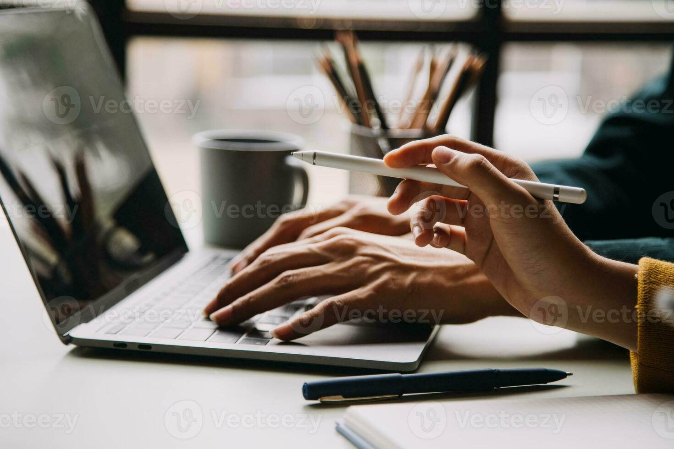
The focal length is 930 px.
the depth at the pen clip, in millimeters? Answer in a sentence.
Seen from the camera, the pen clip lies at a depth of 517 millimetres.
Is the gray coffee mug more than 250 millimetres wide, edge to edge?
no
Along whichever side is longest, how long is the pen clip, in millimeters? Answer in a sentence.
The actual length of the pen clip is close to 45 millimetres.
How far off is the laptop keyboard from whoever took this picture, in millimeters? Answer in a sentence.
The camera is separated from the laptop keyboard by 615 millimetres.
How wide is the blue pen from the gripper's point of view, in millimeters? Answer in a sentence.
A grasp on the blue pen requires a jaw opening of about 10 millimetres.
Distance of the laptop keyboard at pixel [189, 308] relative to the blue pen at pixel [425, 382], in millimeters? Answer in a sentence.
Taking depth into account, the blue pen at pixel [425, 382] and the laptop keyboard at pixel [189, 308] are 180 millimetres apart.
